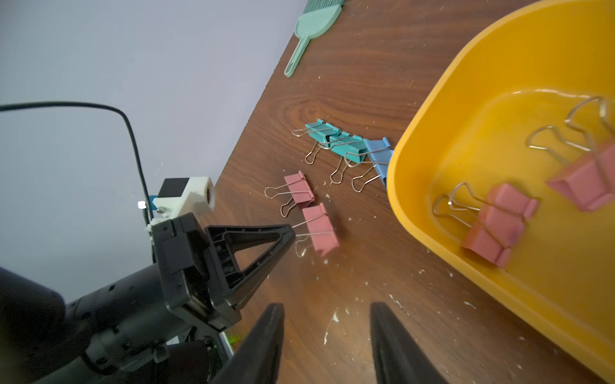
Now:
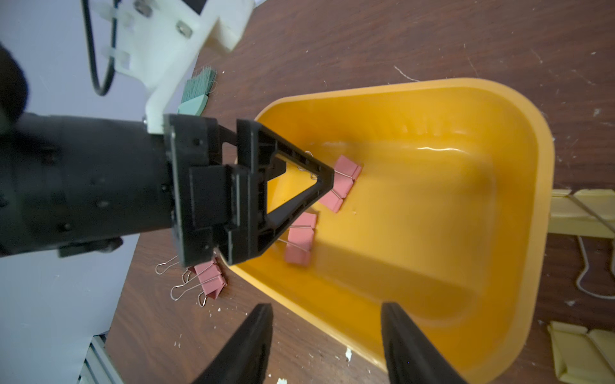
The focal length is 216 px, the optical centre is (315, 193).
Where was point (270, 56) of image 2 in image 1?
out of view
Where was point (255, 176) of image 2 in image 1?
moved
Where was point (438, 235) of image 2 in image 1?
out of view
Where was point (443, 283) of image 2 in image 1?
out of view
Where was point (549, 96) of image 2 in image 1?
out of view
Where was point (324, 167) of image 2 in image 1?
moved
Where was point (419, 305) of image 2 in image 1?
out of view
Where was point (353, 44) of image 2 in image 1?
out of view
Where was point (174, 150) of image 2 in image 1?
moved
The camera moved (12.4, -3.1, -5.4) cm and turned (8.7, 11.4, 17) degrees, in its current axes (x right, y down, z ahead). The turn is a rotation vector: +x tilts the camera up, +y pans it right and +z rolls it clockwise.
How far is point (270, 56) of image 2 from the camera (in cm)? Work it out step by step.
In image 1: out of view, so can't triangulate
Depth by eye ≈ 39.5 cm
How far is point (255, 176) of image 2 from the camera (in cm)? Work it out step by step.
In image 1: it moved, so can't triangulate
Depth by eye ≈ 11.2 cm
